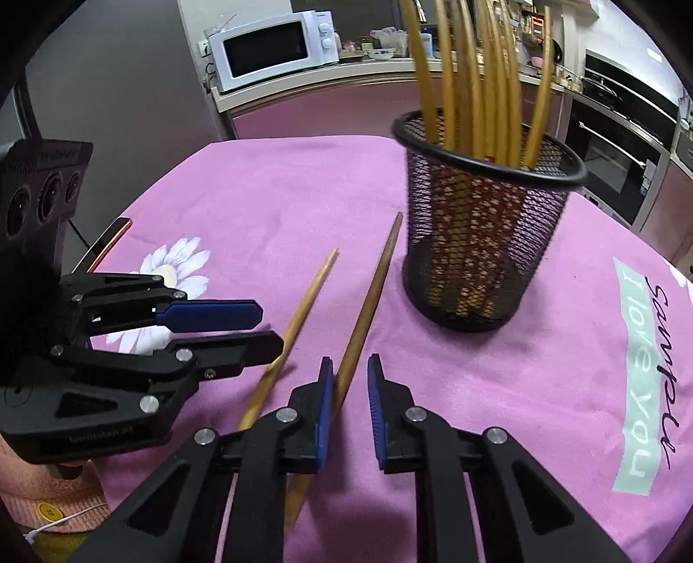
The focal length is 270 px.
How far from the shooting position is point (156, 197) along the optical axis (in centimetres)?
32.7

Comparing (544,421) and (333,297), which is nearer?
(544,421)

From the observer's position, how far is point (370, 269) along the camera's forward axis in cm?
17.4

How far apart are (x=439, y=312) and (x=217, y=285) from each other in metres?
0.157

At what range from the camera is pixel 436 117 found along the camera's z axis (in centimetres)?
10.6

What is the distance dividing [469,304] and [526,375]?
2.04 inches

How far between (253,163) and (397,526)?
397mm

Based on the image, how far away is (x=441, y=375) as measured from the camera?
0.409 feet

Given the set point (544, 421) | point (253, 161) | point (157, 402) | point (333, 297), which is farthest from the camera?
point (253, 161)

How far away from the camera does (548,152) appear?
90 millimetres

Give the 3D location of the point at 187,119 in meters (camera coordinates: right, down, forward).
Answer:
(-0.394, -0.448, 0.457)

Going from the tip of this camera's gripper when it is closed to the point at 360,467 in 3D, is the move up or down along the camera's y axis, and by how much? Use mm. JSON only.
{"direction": "down", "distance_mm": 40}

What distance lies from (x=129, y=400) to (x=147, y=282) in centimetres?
8.9

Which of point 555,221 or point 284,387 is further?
point 284,387

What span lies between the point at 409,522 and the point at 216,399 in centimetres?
12.0

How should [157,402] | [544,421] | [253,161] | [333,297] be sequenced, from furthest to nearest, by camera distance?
[253,161] > [333,297] > [544,421] > [157,402]

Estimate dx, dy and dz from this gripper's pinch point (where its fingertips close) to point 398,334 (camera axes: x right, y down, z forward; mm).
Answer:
(27, -18, 14)

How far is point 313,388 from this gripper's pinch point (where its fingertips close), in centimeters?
3.6

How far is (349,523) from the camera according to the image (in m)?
0.088

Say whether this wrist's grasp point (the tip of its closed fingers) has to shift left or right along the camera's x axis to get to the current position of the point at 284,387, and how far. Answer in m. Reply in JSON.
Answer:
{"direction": "left", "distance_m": 0.034}

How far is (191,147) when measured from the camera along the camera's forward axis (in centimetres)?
51.7

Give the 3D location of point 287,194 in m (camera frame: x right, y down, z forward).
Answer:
(-0.059, -0.105, 0.246)

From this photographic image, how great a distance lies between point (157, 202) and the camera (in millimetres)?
315

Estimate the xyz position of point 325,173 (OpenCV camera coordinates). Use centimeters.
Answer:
(-2.2, -13.5, 26.0)

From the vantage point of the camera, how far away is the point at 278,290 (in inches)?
6.85

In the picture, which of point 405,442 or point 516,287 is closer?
point 405,442
